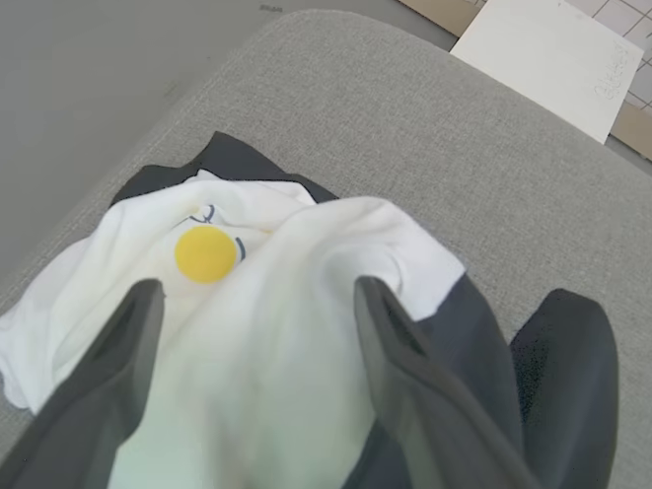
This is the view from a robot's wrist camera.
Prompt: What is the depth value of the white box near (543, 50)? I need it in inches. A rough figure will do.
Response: approx. 26 in

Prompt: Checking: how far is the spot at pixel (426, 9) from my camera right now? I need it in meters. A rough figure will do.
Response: approx. 0.80 m

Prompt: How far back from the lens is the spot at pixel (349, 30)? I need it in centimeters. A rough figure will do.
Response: approx. 34 cm

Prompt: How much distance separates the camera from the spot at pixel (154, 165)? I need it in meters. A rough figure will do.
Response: approx. 0.26 m

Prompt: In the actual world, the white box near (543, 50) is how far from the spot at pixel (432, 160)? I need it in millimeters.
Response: approx. 468 mm

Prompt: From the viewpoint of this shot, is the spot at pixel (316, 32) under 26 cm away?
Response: no

